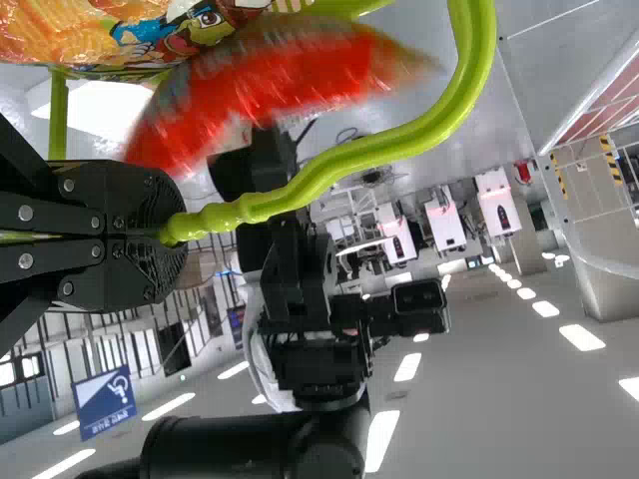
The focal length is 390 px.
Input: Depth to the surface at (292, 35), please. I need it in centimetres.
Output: 21.7 centimetres
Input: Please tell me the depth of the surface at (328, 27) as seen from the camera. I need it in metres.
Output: 0.216 metres
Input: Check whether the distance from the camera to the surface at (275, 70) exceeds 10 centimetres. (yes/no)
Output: yes
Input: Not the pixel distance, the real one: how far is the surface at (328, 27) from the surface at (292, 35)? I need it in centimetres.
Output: 2.1 centimetres
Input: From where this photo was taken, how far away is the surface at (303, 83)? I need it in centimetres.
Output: 21.8 centimetres
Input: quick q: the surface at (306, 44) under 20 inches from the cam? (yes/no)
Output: yes
